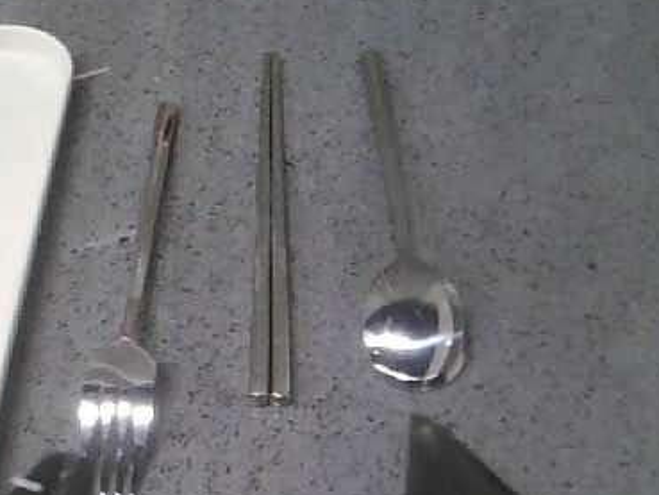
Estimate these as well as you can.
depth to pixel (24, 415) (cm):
29
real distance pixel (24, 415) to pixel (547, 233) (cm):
21
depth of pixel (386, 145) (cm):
38
